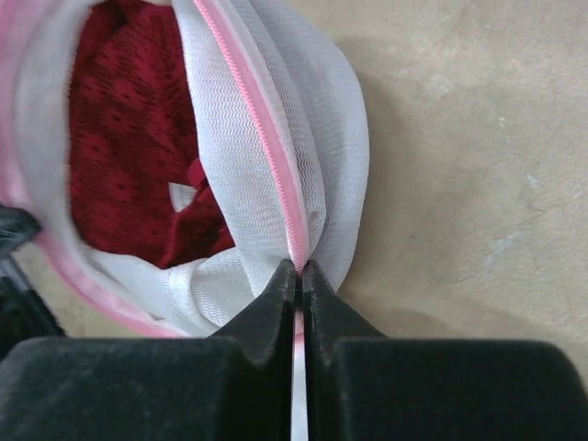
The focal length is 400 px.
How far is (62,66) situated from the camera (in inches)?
6.68

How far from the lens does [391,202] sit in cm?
18.7

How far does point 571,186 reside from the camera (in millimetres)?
142

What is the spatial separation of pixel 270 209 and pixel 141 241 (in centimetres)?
8.0

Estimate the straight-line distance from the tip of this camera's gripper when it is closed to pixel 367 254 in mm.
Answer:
55

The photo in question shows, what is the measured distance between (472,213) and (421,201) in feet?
0.076

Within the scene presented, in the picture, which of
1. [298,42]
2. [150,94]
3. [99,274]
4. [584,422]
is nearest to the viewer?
[584,422]

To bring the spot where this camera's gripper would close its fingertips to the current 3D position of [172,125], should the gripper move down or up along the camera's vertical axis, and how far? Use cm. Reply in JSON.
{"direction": "up", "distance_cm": 5.8}

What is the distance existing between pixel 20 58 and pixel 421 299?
194 millimetres

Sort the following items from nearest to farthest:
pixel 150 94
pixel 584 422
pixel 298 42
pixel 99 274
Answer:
pixel 584 422 < pixel 298 42 < pixel 150 94 < pixel 99 274

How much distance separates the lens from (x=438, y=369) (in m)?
0.032

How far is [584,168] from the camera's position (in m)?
0.140

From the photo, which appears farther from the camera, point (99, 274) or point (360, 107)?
point (99, 274)

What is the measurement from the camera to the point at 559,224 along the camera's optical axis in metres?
0.143

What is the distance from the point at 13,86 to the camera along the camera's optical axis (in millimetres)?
166

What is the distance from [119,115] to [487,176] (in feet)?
0.515

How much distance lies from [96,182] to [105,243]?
1.16 inches

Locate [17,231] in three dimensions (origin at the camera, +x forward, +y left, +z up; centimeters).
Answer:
(18.3, 12.6, -0.5)

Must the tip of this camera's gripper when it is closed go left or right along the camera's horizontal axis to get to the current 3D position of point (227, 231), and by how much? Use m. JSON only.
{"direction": "left", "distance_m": 0.031}

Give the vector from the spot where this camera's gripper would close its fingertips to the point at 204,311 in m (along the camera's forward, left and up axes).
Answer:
(0.013, 0.038, -0.019)

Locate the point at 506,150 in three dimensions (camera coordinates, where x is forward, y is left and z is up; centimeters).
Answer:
(15.7, -8.5, 2.8)

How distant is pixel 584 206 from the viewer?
13.9 centimetres

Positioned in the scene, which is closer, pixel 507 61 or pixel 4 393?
pixel 4 393

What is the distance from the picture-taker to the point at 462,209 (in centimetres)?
16.6

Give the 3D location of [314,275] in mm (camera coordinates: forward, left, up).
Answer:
(123, -6, -17)

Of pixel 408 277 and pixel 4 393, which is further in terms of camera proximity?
pixel 408 277
